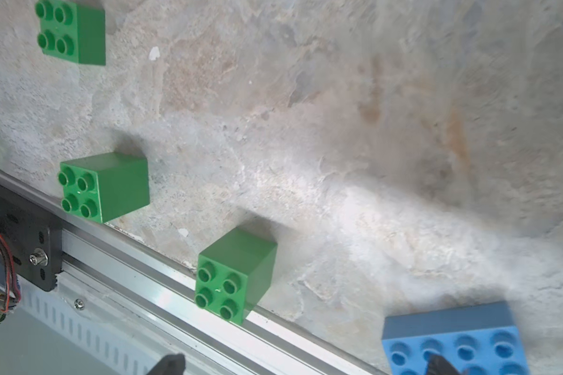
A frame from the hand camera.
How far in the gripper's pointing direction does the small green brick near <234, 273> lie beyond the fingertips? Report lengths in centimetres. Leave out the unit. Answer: 7.1
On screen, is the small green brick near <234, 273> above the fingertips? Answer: yes
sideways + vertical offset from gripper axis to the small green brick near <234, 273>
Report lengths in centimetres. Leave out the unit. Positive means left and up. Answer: [+3.8, -2.9]
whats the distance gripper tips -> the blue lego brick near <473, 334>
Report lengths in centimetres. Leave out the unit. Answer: 10.3
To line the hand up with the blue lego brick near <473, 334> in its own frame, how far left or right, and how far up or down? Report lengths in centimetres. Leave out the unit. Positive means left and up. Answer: [-8.2, -4.2]
